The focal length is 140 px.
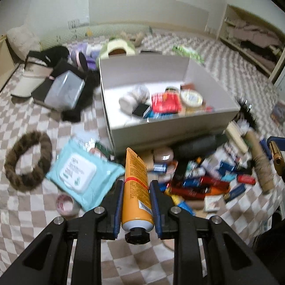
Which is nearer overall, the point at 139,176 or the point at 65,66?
the point at 139,176

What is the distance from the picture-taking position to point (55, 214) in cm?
19.9

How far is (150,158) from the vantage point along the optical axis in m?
0.27

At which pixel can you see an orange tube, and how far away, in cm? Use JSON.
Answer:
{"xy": [135, 167], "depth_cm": 14.0}

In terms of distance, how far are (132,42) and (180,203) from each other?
0.81 meters

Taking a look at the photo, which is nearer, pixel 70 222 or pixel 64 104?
pixel 70 222

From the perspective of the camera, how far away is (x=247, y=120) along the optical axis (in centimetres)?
37.5

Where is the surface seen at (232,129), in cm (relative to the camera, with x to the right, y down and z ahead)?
(28.5, -4.4, 35.8)

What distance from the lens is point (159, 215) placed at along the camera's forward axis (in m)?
0.08

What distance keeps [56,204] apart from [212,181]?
320 millimetres

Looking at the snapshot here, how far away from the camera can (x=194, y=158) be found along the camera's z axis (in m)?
0.30

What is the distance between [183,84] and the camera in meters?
0.42

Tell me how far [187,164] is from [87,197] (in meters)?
0.22

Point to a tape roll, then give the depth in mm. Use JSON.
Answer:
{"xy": [65, 203], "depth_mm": 209}

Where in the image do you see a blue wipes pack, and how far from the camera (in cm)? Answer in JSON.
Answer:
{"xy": [85, 171], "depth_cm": 22.4}

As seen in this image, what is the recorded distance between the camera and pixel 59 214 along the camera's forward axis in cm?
20.2

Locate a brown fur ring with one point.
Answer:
(28,160)

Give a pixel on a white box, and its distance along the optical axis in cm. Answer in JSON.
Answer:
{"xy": [159, 129], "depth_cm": 23.7}

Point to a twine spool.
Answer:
[262,167]

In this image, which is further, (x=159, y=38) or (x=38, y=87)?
(x=159, y=38)

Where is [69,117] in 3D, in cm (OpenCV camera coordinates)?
(-20.1, -7.3, 32.9)

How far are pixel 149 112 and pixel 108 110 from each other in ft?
0.43

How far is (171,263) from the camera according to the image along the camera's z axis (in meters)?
0.17
